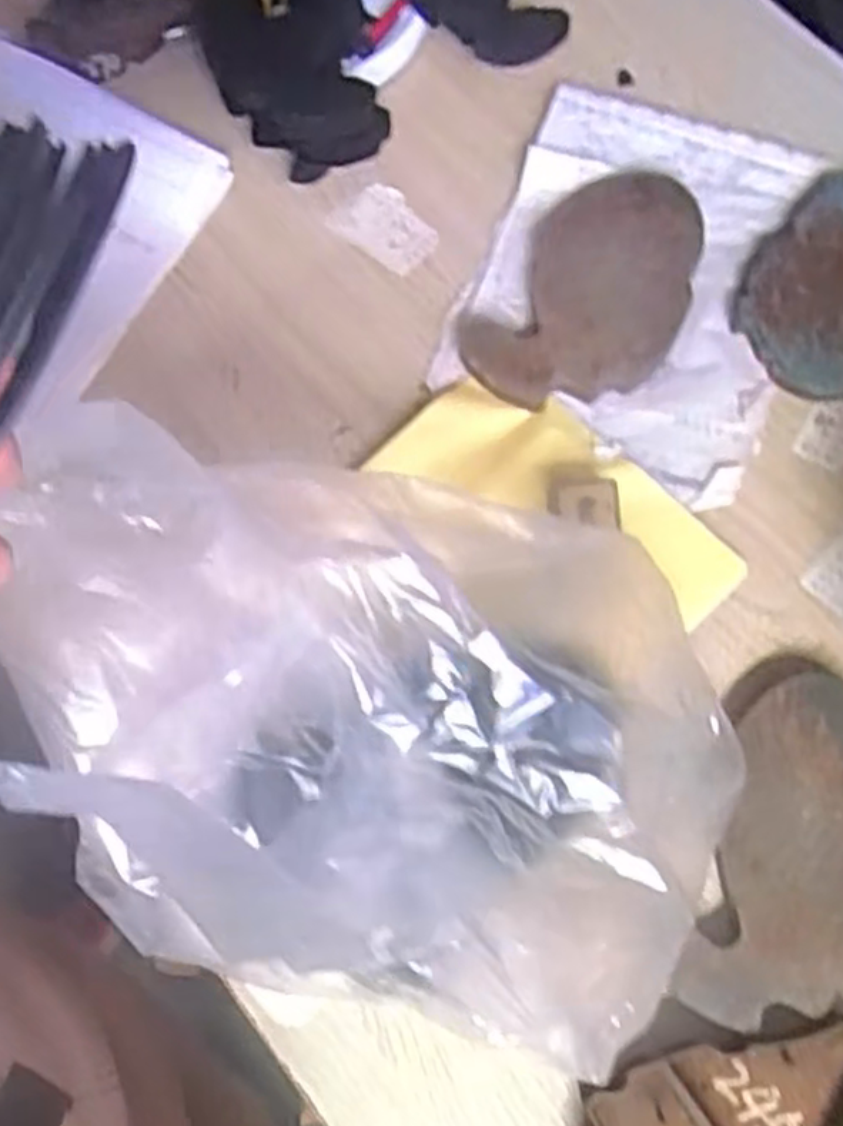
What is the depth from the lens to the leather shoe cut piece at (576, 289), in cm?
60.2
